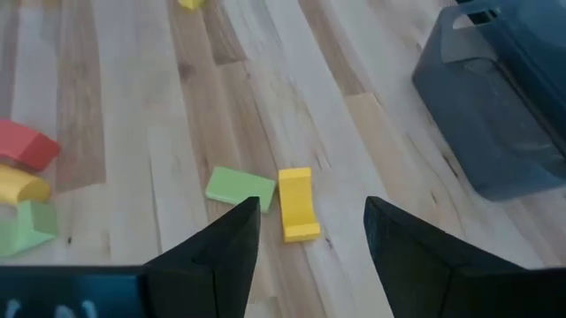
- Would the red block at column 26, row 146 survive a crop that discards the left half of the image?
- No.
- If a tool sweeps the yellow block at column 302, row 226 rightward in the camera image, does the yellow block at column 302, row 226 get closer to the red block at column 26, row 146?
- No.
